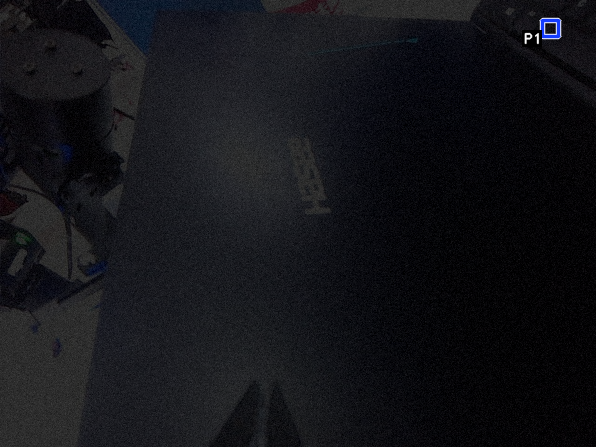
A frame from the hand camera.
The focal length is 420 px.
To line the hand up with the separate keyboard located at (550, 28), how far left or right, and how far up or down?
Right 17.0 centimetres and up 4.4 centimetres.
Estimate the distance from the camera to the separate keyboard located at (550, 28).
28.5 centimetres.
